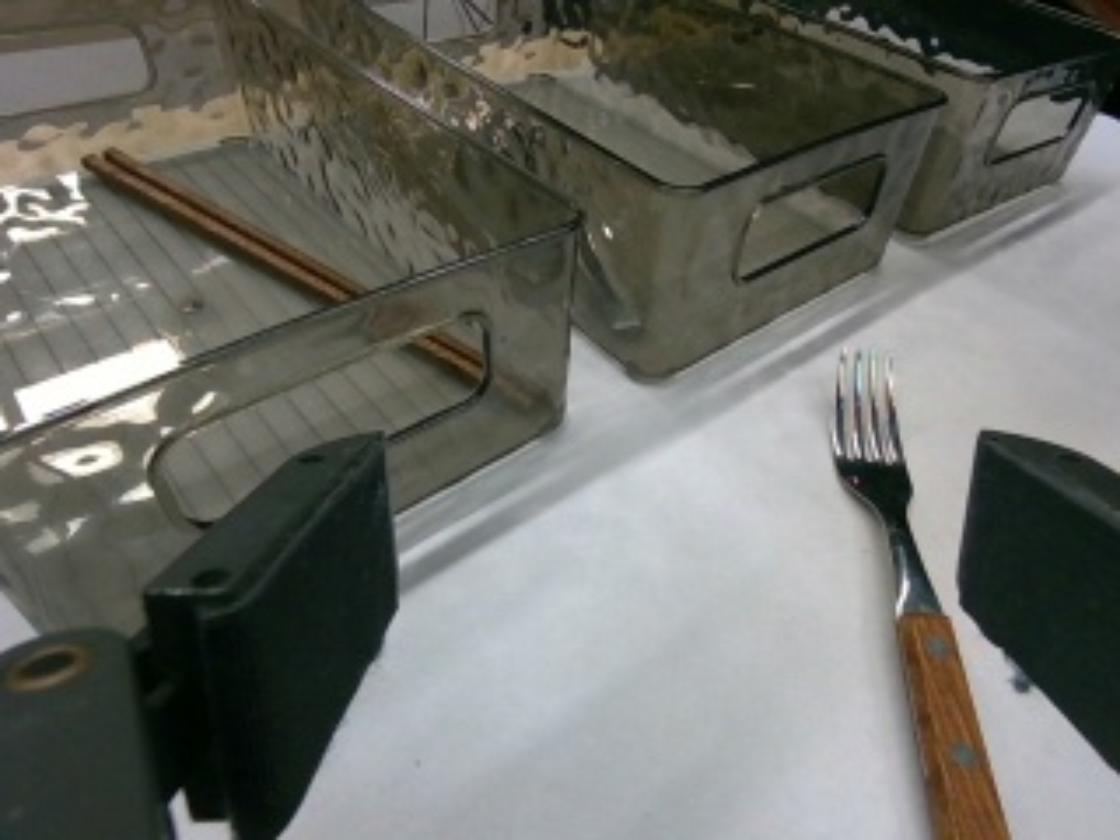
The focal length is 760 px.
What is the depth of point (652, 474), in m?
0.24
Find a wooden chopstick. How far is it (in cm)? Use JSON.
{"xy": [117, 166], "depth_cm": 33.6}
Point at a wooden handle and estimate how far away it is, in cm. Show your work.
Position in the image: (971, 803)
Endpoints: (918, 735), (976, 721)
Span in the image = √((976 - 918)² + (735 - 721)²) = 60 px
Actual span ≈ 1.4 cm
Depth = focal length × actual span / span in the image = 760 × 1.4 / 60 = 17.7 cm
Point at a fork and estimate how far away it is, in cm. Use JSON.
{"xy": [943, 673], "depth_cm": 18.6}
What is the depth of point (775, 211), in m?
0.37
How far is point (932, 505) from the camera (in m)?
0.24
